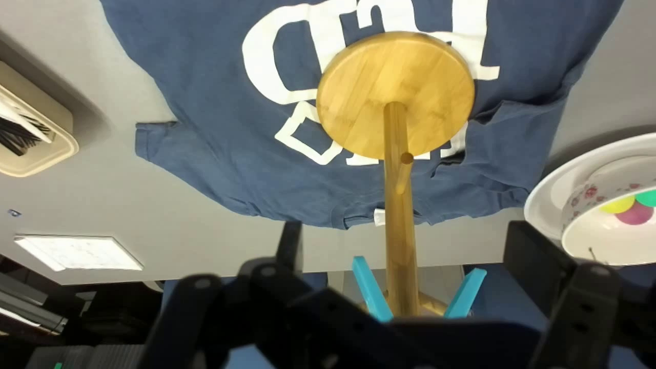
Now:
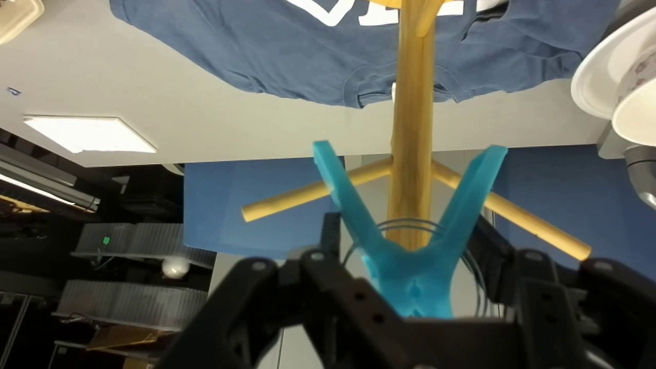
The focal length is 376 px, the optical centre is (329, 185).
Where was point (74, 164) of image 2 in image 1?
[50, 282]
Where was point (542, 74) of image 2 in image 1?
[499, 203]
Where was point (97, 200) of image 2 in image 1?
[65, 320]
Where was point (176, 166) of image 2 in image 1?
[157, 283]
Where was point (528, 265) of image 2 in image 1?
on the gripper
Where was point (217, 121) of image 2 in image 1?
[210, 240]
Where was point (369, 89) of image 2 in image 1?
[354, 214]
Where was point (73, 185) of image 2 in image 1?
[42, 304]
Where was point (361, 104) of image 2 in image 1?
[346, 226]
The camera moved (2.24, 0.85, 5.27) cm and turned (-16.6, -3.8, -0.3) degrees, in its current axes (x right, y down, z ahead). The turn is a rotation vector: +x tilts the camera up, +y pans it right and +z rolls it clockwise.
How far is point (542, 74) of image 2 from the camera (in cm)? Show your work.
Match in image 1: (499, 203)
Lens distortion: small
Corrected for the turn = (499, 203) rotated by (16.6, 3.8, 0.3) degrees = (536, 92)
Disparity in y = 92 − 74 = 18 px
Pixels from centre = 92 − 185 = -93 px
Depth = (focal length × move down − pixels from centre × move ahead) ÷ disparity = (376 × 0.85 − (-93) × 5.27) ÷ 18 = (319.6 − (-490.11)) ÷ 18 = 809.71 ÷ 18 = 45.0 cm
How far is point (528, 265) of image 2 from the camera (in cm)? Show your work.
Match in image 1: it moves with the camera, so can't triangulate
Depth ≈ 11.8 cm
